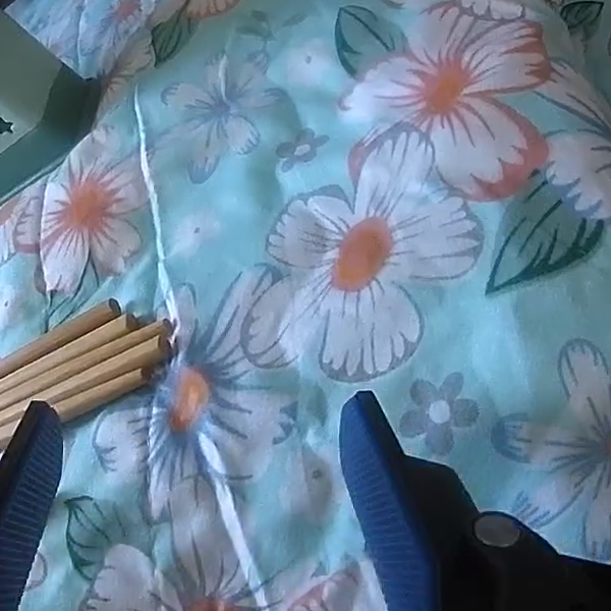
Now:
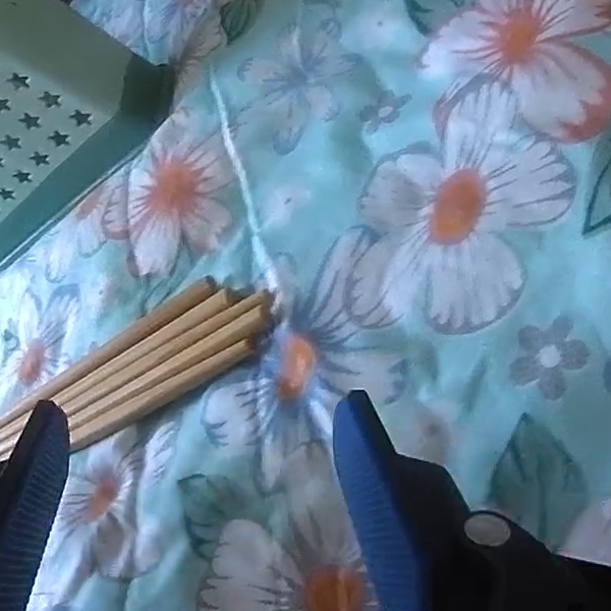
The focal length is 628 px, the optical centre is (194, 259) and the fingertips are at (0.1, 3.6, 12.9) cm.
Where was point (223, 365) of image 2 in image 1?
[118, 391]
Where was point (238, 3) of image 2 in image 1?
[171, 25]
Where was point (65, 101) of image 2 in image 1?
out of view
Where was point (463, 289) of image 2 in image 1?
[360, 337]
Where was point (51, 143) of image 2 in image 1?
out of view
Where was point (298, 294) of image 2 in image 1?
[197, 327]
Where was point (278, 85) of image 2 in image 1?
[200, 112]
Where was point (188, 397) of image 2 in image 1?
[82, 419]
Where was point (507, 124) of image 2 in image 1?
[421, 176]
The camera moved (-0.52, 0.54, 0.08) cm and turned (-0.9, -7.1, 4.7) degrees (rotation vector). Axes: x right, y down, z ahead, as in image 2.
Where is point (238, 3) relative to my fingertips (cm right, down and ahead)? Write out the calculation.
Same point in image 1: (171, 25)
Lens distortion: too large to triangulate
Depth by eye ~ 25.1 cm
Right of the camera ~ 1.9 cm
Down from the camera ~ -10.9 cm
From the fingertips = (right, down, depth) - fingertips = (1.9, -10.9, 25.1) - (0.1, 3.6, 12.9) = (1.8, -14.5, 12.2) cm
Would closing now pinch that exact spot? no
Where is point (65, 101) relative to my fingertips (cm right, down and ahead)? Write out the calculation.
Same point in image 1: out of view, so can't triangulate
Depth by eye ~ 26.1 cm
Right of the camera ~ -5.5 cm
Down from the camera ~ -6.8 cm
From the fingertips = (right, down, depth) - fingertips = (-5.5, -6.8, 26.1) - (0.1, 3.6, 12.9) = (-5.6, -10.4, 13.2) cm
Would closing now pinch that exact spot? no
